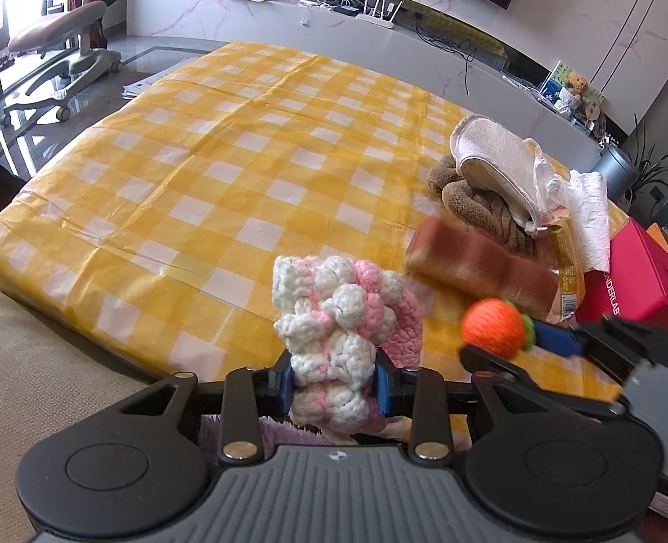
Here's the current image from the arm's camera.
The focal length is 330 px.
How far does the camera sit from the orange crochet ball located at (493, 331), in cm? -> That's 17.3 centimetres.
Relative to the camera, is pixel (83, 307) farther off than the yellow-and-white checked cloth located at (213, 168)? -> No.
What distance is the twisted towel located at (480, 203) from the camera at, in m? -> The depth is 0.264 metres.
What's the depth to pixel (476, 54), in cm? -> Pixel (476, 54) sits about 144.4 centimetres away.
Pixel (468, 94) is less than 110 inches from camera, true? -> Yes.
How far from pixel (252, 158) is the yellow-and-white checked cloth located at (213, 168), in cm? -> 4.0 centimetres or so.
